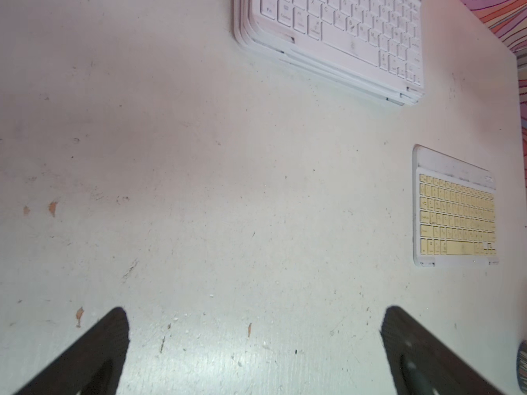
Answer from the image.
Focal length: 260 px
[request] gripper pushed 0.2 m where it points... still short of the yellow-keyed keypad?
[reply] yes
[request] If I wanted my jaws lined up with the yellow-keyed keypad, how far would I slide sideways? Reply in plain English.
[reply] Estimate: 0.299 m to the right.
